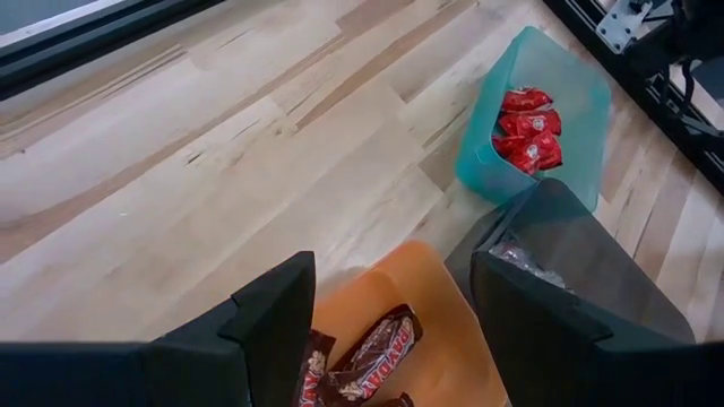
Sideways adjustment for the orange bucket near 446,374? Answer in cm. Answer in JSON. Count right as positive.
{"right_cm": 5.7}

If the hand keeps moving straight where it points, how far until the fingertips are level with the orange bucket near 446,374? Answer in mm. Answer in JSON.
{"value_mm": 141}

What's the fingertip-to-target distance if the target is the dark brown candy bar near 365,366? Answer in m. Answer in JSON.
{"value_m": 0.179}

